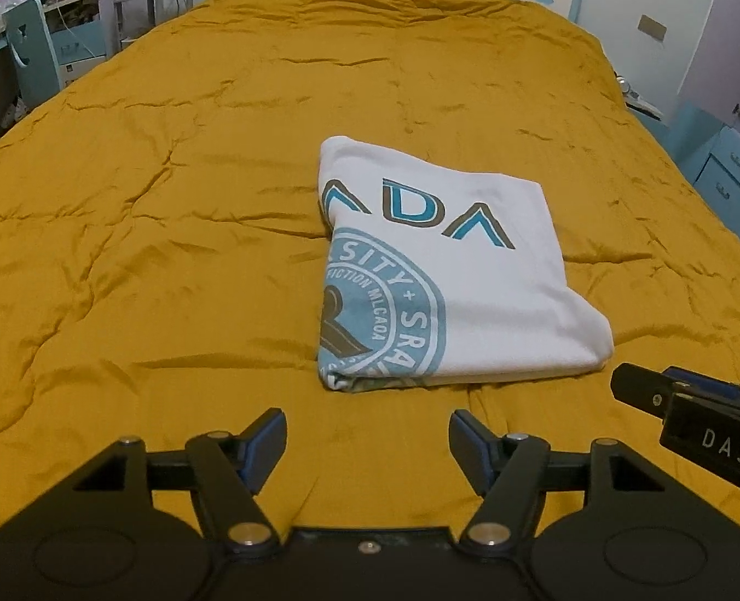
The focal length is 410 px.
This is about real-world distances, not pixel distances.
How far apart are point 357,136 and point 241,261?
0.977ft

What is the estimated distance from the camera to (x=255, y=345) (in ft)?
1.010

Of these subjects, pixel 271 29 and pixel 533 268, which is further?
pixel 271 29

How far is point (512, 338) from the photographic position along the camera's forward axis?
327 millimetres

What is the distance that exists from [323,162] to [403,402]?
11.92 inches

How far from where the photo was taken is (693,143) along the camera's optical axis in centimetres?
156.2

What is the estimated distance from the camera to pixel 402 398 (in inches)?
11.59

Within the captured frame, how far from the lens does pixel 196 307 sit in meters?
0.323

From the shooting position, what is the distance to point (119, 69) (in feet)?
2.178

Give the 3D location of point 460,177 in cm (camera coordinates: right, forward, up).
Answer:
(10.8, 48.6, 15.0)

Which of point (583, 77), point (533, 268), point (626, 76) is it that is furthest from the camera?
point (626, 76)

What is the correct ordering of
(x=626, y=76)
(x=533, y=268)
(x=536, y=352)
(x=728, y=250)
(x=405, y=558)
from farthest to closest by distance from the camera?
(x=626, y=76) → (x=728, y=250) → (x=533, y=268) → (x=536, y=352) → (x=405, y=558)

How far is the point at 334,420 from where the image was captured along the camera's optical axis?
27.4 centimetres

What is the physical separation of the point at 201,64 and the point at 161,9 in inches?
34.80

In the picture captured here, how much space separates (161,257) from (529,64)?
4.078ft

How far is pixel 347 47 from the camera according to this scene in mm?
936

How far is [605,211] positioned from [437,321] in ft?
1.286

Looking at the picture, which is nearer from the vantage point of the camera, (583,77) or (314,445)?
(314,445)

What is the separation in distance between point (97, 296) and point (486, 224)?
38.8 centimetres

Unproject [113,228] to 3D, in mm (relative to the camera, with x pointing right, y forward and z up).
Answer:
(-268, 372, 78)

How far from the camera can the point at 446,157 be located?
55.8 cm

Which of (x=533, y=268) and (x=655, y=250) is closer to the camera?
(x=533, y=268)

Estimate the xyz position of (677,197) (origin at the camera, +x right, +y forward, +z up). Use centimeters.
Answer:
(63.4, 66.9, 22.3)
